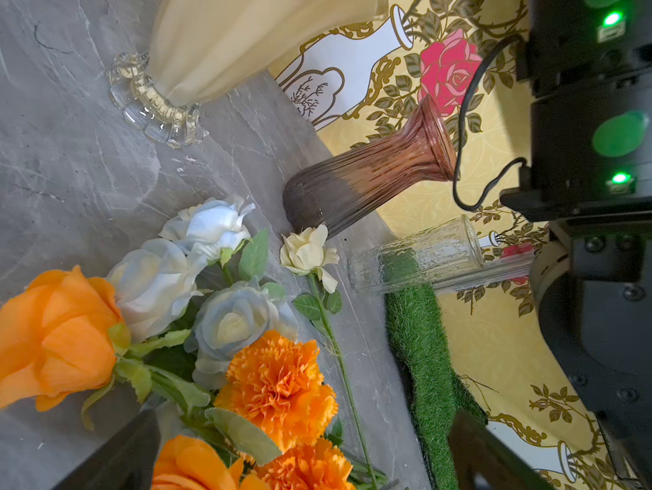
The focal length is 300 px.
> To close the gap between the orange marigold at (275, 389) and the orange rose at (47, 350) by moving only the orange marigold, which way should the arm slide it in the image, right or left?
1: right
2: left
2
> From the camera's view, the orange marigold is not on which side of the orange rose at (47, 350): right or left?
1: left
2: right
1
